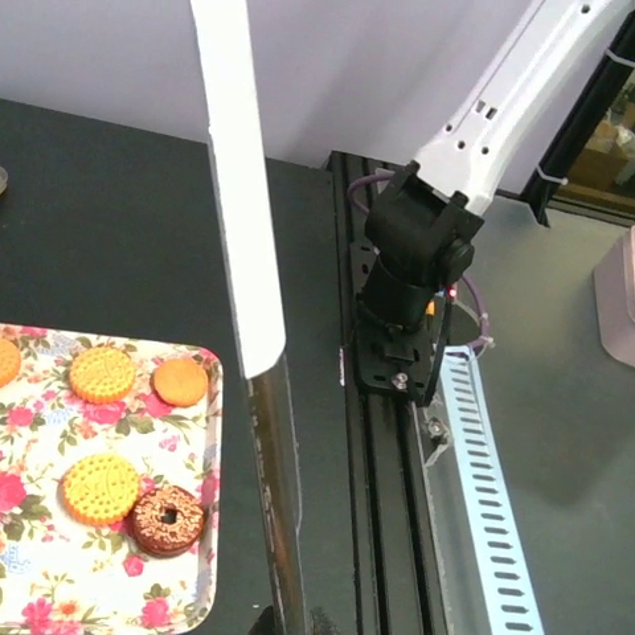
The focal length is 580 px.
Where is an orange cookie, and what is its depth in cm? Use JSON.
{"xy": [102, 371], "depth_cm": 42.4}
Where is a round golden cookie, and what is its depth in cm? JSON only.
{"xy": [102, 479], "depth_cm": 36.5}
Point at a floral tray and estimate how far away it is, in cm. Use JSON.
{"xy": [66, 576], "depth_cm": 33.0}
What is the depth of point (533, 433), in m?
0.501
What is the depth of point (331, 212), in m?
0.670
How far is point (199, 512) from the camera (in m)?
0.360
